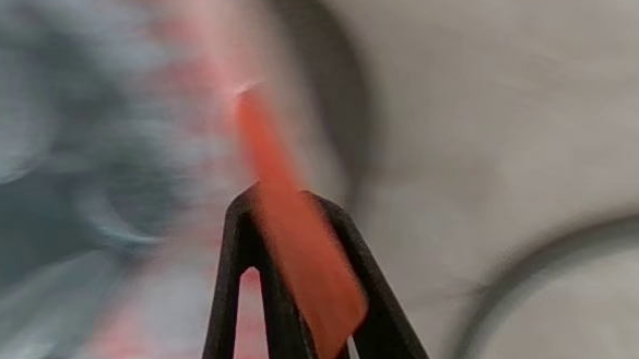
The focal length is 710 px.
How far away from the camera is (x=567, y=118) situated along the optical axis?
38.6 centimetres

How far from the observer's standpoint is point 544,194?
0.401 m

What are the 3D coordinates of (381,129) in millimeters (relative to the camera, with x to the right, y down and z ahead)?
(34, -28, 410)

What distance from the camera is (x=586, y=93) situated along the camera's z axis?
38.1 cm

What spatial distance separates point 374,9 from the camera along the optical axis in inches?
15.39

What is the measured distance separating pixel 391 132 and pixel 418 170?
0.027 m

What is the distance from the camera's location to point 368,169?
16.51 inches

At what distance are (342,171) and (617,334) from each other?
182 millimetres

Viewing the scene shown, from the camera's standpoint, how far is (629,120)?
1.248 feet

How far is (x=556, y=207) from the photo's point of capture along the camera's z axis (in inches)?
15.84

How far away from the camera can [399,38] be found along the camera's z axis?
0.393m

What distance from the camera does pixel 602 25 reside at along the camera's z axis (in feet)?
1.212

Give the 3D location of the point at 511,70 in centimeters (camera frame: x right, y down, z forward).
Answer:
(9.8, -5.6, 38.5)

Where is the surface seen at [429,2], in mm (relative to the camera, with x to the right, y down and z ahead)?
(56, -91, 384)
